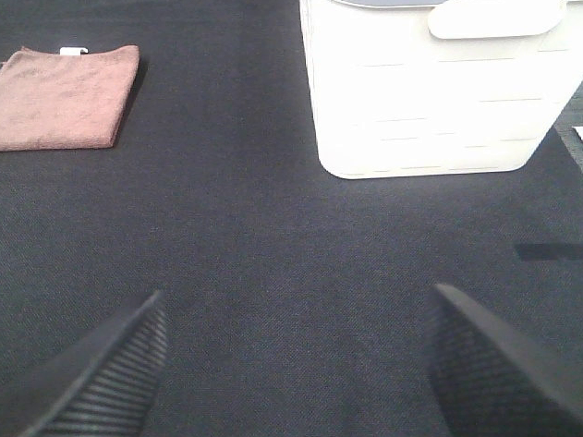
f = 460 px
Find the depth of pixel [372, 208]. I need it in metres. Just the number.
0.449
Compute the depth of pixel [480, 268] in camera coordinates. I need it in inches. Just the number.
16.0
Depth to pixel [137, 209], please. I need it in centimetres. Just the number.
44.8
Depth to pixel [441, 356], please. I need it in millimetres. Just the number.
110
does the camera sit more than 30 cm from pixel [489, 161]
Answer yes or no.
yes
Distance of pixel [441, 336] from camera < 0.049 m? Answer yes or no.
no
